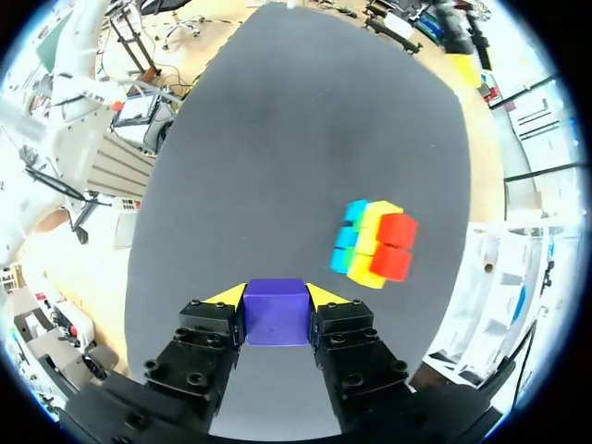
### Estimate the distance between the camera and the surface at (352,60).
a) 7.6 centimeters
b) 18.6 centimeters
c) 11.9 centimeters
d) 29.0 centimeters
d) 29.0 centimeters

### Work out how far the purple cube at (276,314) is from the camera's viewpoint.
a) 38.5 centimeters
b) 18.1 centimeters
c) 8.5 centimeters
c) 8.5 centimeters

### What's the depth to the surface at (232,170)?
a) 5.9 centimeters
b) 2.8 centimeters
c) 12.3 centimeters
d) 25.8 centimeters
d) 25.8 centimeters

